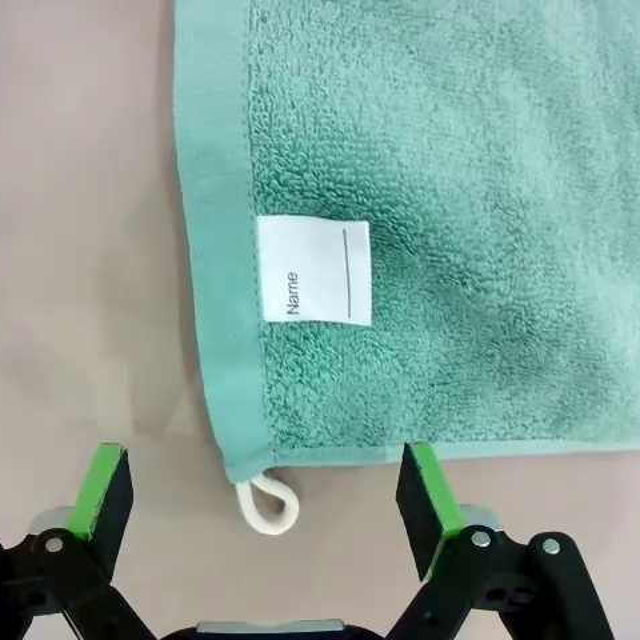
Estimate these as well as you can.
Q: How far apart, point to point, are the towel at pixel (472, 174) and the white tag at pixel (314, 267)? Report lengths in cm.
A: Straight line: 5.4 centimeters.
Q: Tell me if the white tag at pixel (314, 267) is wider than 2 centimeters. Yes or no?
A: Yes.
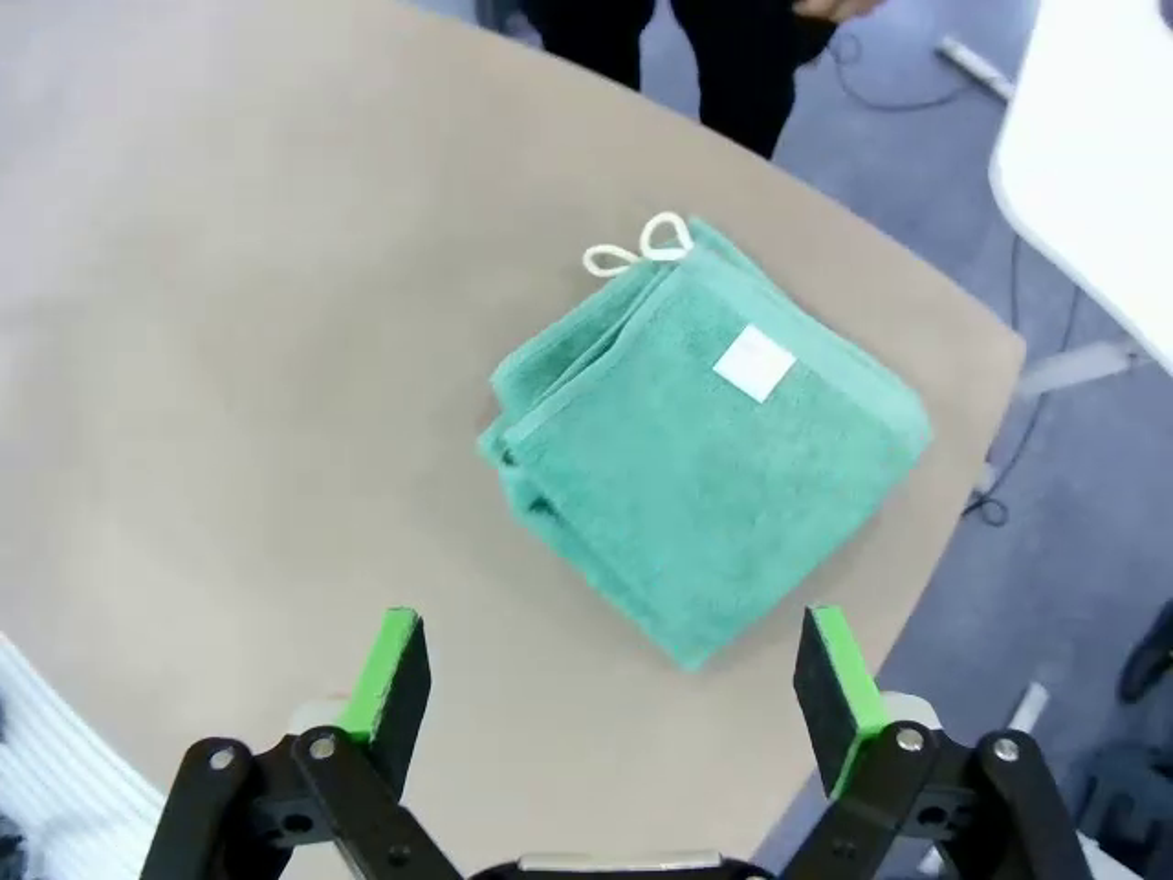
Q: Tell me if the towels at pixel (708, 450) is wider than 8 centimeters. Yes or no?
A: Yes.
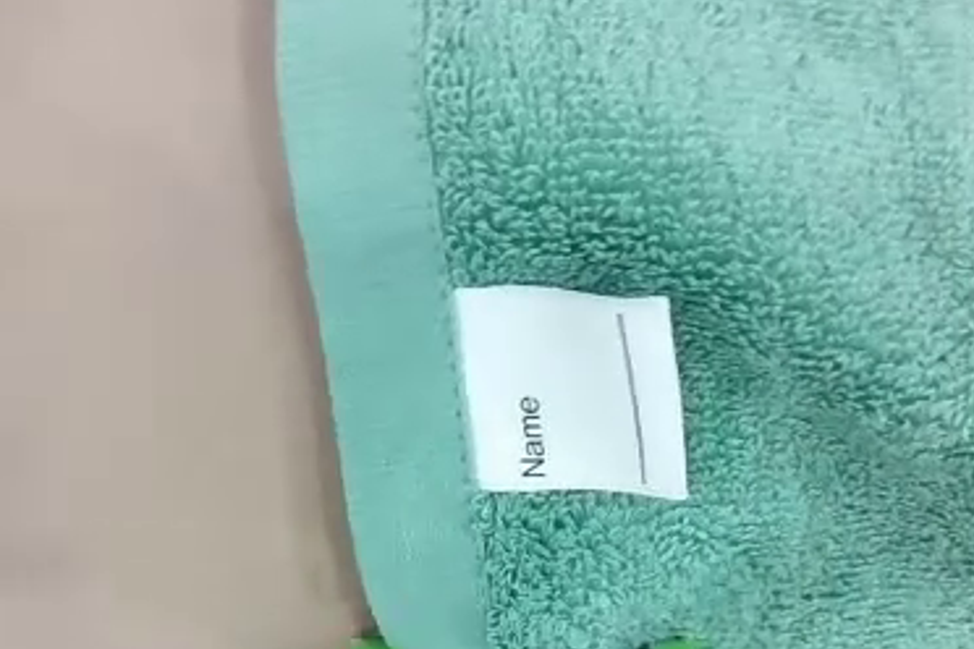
Q: Tell me if the small white tag at pixel (566, 393) is wider than 4 centimeters. Yes or no?
A: No.
